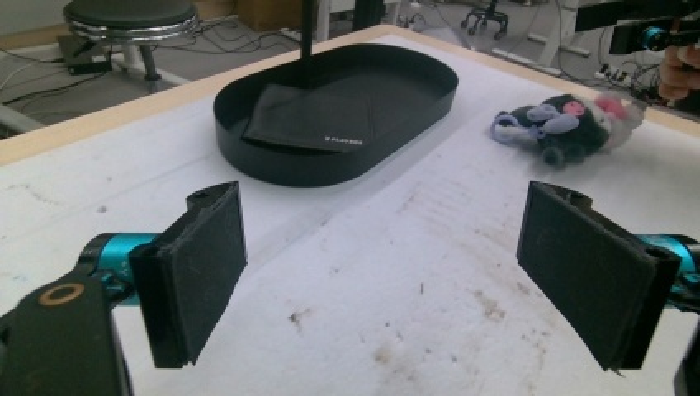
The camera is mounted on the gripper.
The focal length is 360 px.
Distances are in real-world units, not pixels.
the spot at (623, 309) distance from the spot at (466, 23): 337.3 centimetres
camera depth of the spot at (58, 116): 144.3 centimetres
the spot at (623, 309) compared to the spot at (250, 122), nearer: The spot at (623, 309)
